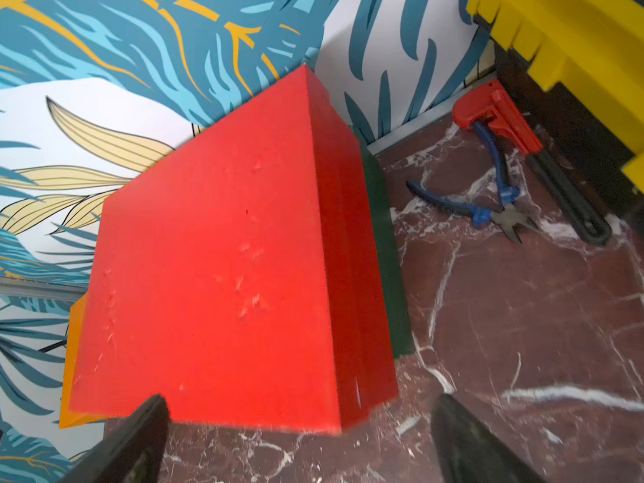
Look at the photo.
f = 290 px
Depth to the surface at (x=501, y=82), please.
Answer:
Somewhere near 38.2 centimeters.
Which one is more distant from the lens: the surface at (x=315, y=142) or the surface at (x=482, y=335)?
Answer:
The surface at (x=482, y=335) is further.
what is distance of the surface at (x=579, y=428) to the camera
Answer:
Approximately 28.8 centimeters.
